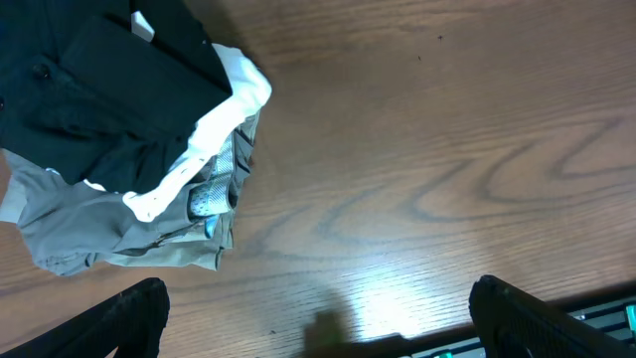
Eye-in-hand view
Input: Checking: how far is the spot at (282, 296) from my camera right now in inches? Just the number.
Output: 16.3
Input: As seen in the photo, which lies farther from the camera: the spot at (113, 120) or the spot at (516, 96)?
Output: spot at (516, 96)
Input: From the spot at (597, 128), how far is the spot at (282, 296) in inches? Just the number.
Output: 17.9
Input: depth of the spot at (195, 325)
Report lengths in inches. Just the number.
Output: 16.4
